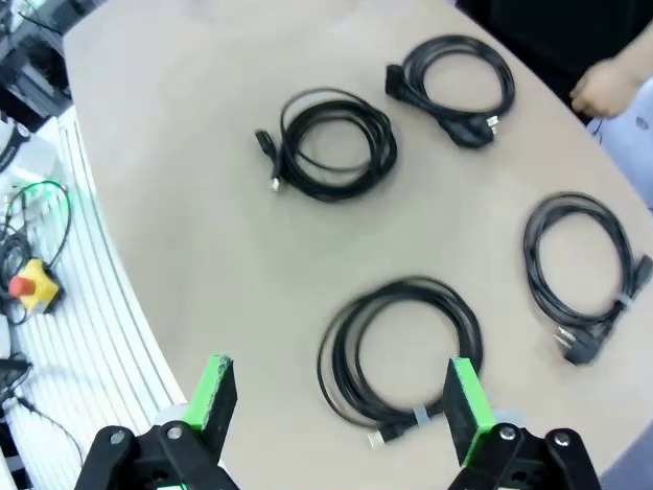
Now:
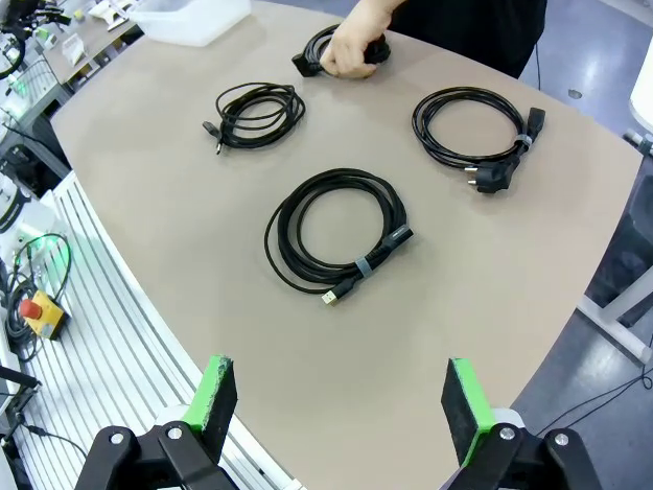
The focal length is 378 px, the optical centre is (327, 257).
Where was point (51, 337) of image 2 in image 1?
[44, 312]
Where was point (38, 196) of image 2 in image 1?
[49, 83]
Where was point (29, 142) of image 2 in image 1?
[46, 32]
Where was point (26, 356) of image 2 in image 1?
[16, 320]
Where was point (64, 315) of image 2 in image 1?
[59, 290]
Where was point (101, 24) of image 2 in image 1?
out of view
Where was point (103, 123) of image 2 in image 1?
[124, 69]
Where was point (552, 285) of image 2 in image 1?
hidden
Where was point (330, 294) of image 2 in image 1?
[378, 435]
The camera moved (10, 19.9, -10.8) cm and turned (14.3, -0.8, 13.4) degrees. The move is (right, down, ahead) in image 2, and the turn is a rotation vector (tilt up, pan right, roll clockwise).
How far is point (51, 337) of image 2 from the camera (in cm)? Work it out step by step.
Match in image 1: (44, 312)
Lens distortion: too large to triangulate
Estimated depth ≈ 64.7 cm
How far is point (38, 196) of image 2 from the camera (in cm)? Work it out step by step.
Match in image 1: (49, 83)
Lens distortion: too large to triangulate
Estimated depth ≈ 192.2 cm
